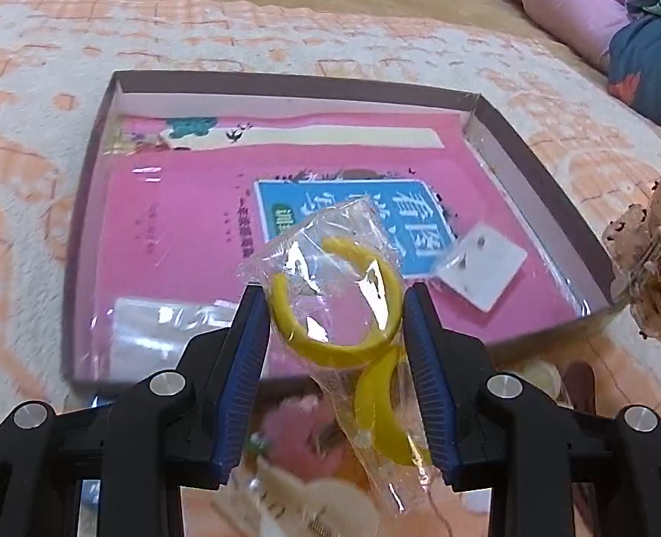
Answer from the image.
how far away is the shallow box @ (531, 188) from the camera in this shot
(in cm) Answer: ~32.4 centimetres.
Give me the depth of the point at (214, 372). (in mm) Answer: ~87 millimetres.
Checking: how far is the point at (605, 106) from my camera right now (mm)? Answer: ~546 millimetres.
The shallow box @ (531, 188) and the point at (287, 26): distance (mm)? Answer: ~309 millimetres.
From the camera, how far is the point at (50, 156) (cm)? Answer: ~25.7 centimetres.
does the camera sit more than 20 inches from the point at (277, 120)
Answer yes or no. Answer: No.
